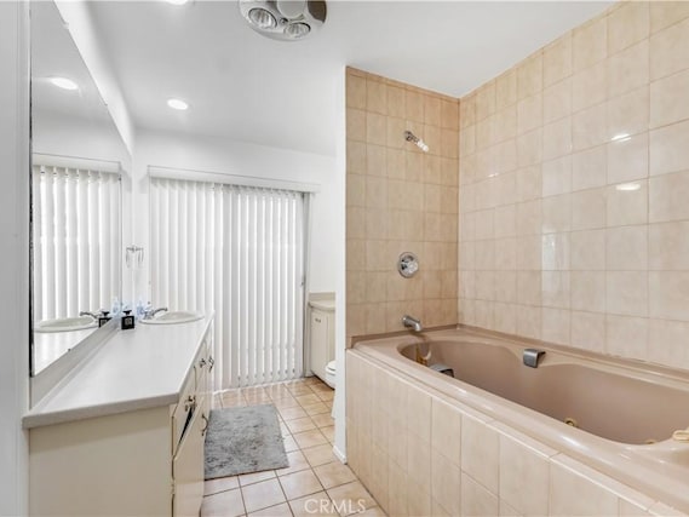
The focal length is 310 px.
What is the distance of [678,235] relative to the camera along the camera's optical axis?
1338 millimetres

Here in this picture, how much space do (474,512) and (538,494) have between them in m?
0.28

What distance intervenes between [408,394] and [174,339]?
1.17m

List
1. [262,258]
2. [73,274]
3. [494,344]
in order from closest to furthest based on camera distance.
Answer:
[73,274]
[494,344]
[262,258]

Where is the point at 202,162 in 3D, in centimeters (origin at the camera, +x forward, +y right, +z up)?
(280, -131, 88)

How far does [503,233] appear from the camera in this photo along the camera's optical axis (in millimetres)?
2060

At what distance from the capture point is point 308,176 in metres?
3.30

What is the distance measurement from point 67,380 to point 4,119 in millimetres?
813

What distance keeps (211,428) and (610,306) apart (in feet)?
8.33

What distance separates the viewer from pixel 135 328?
183 cm

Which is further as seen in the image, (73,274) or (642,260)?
(642,260)

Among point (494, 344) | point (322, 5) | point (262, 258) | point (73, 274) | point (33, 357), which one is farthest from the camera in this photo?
point (262, 258)

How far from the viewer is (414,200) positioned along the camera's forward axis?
2174mm

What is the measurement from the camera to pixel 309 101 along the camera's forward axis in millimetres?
2301

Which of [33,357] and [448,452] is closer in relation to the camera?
[33,357]

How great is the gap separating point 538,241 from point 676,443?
3.93 ft

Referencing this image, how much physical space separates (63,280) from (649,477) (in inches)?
68.9

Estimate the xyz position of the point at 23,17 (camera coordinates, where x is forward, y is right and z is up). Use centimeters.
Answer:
(79, -86, 64)

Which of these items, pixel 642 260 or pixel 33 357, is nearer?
pixel 33 357

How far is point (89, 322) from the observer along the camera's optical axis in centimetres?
126

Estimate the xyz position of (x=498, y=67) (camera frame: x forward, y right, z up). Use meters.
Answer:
(1.99, 0.95, 1.19)

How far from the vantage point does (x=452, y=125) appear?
235cm

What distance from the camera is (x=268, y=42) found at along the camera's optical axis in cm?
167
